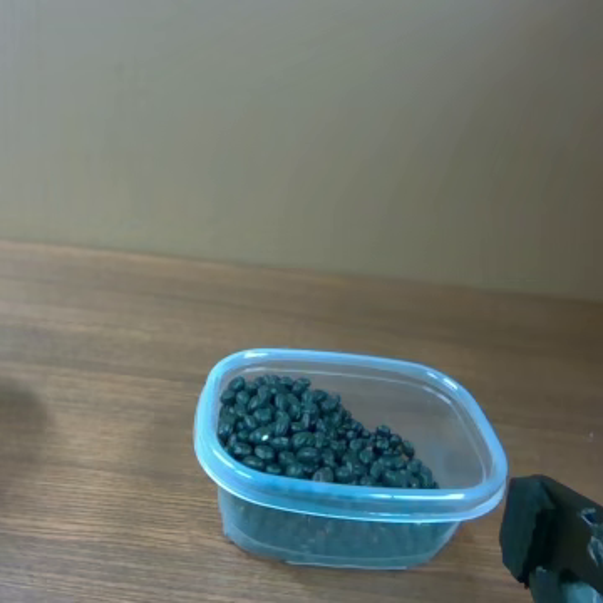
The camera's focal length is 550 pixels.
For the beans at pixel (x=312, y=439), what's the left/right correction for the gripper? -> 2.9cm to the right
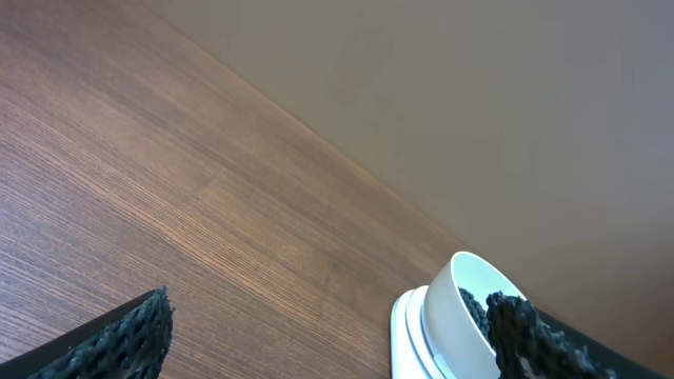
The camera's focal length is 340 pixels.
For the scale at pixel (x=405, y=342), what's the left/right correction for the gripper? -> 6.6cm to the right
